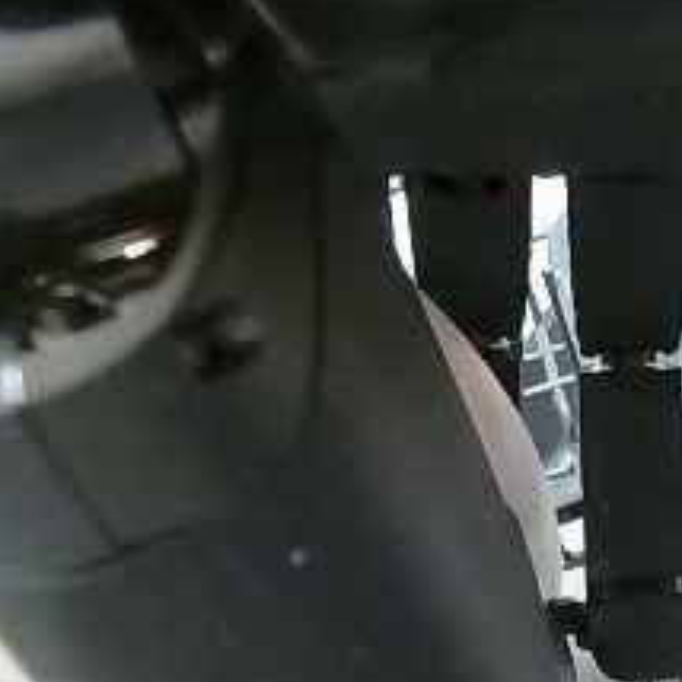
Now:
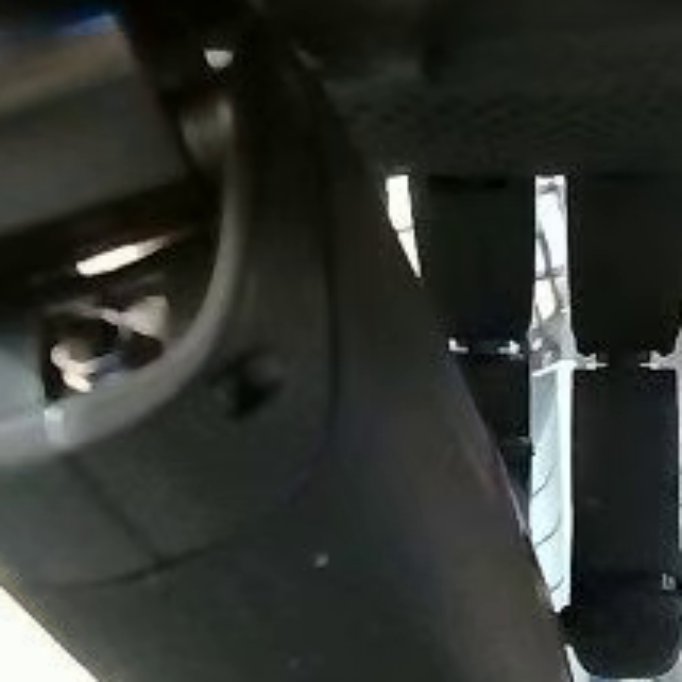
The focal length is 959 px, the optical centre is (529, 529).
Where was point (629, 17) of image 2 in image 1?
on the gripper
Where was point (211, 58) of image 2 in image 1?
on the gripper
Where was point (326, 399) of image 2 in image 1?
on the gripper
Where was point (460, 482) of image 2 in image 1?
on the gripper
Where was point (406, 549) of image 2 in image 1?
on the gripper
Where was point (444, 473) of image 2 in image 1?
on the gripper
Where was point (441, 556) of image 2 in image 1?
on the gripper
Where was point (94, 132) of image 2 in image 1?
on the gripper
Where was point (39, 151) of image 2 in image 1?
on the gripper
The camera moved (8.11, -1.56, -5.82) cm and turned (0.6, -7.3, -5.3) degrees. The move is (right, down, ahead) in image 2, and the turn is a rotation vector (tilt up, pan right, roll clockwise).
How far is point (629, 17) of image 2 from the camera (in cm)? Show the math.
Match in image 1: it moves with the camera, so can't triangulate
Depth ~ 5.4 cm
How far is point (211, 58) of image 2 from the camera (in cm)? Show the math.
Match in image 1: it moves with the camera, so can't triangulate
Depth ~ 4.8 cm
